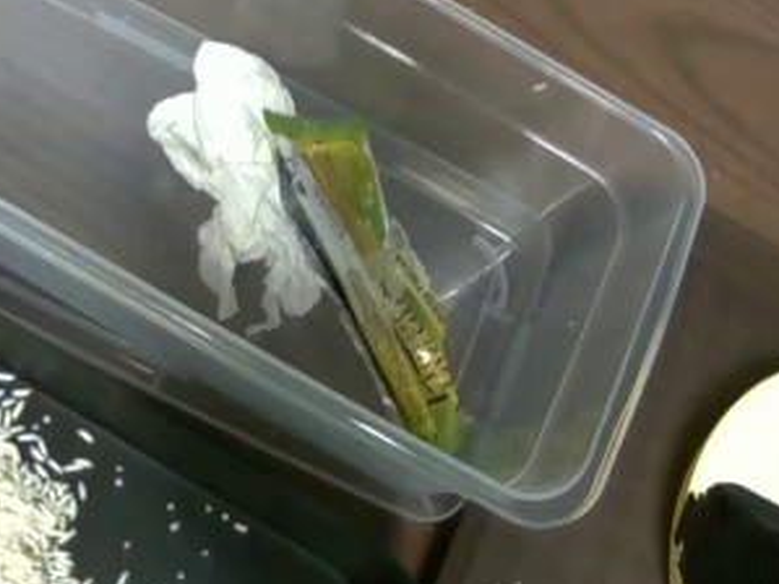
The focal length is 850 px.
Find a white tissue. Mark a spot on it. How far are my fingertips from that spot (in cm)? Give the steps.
Where the fingertips would meet: at (289, 536), depth ≈ 9.5 cm
White tissue: at (207, 129), depth ≈ 31.1 cm
Forward = object depth - fingertip depth = 31.1 - 9.5 = 21.6 cm
Right of the fingertips ≈ -3.2 cm
Down from the fingertips ≈ -7.3 cm
Straight-line distance = sqrt(forward^2 + right^2 + down^2) = sqrt(21.6^2 + (-3.2)^2 + (-7.3)^2) = 23.0 cm
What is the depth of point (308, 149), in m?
0.307
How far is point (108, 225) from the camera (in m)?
0.329
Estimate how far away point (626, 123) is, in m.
0.270
